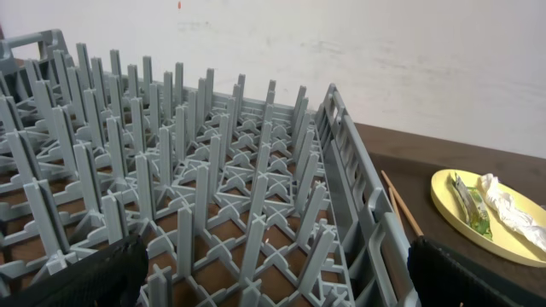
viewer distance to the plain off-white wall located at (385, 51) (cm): 54
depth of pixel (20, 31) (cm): 54
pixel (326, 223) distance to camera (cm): 32
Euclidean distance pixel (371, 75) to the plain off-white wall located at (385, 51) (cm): 5
